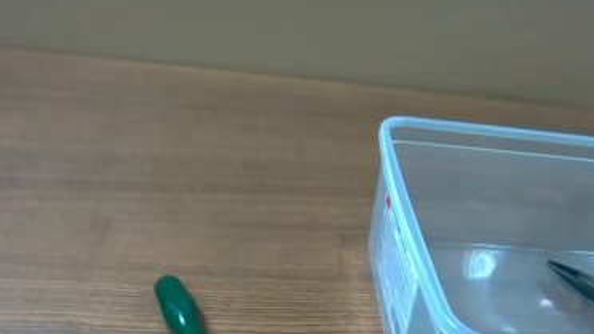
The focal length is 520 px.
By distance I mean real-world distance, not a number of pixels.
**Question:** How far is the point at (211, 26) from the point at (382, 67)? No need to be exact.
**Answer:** 8 in.

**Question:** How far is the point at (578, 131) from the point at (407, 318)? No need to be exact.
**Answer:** 18 in.

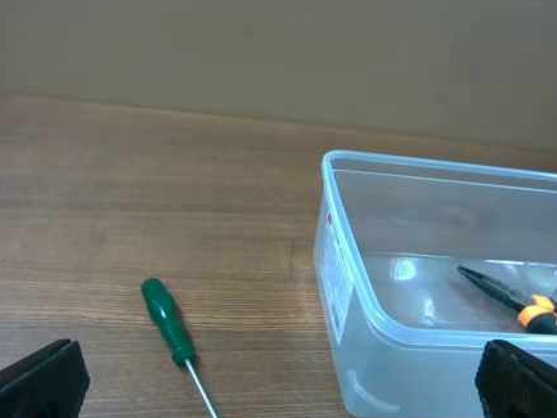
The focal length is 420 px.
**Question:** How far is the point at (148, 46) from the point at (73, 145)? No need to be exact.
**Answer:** 7 in.

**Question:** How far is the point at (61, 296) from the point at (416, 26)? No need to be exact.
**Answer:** 21 in.

